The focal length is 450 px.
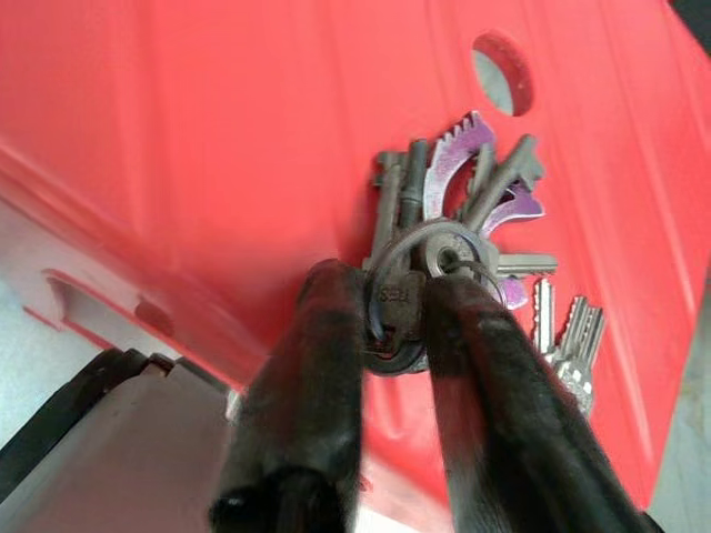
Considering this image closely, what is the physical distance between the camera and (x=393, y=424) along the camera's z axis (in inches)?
4.07

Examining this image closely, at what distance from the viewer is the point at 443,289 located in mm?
93

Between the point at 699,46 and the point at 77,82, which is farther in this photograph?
the point at 699,46

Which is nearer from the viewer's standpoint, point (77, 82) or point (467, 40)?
point (77, 82)

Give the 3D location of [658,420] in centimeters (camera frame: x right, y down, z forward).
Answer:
(10.9, 5.7, 15.7)

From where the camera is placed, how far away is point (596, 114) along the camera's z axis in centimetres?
17.2

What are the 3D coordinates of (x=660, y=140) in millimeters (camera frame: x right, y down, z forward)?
(133, -51, 192)

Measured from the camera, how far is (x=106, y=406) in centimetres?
19.8

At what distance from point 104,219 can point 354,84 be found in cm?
7.1

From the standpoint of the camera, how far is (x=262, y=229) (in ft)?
0.329

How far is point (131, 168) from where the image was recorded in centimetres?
8.9

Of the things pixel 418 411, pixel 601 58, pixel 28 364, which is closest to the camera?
pixel 418 411

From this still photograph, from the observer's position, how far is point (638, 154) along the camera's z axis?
0.181 metres

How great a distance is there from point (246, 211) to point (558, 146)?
11.6cm

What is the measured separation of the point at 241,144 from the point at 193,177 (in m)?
0.014

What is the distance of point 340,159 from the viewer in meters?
0.114

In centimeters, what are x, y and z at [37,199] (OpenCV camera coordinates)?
(-5.9, -1.1, 8.4)

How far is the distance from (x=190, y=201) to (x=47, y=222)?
0.031 m

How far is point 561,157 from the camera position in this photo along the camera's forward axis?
157mm

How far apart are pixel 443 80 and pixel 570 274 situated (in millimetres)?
75

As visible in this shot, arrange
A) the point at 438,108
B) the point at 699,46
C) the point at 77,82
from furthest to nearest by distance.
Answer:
the point at 699,46, the point at 438,108, the point at 77,82
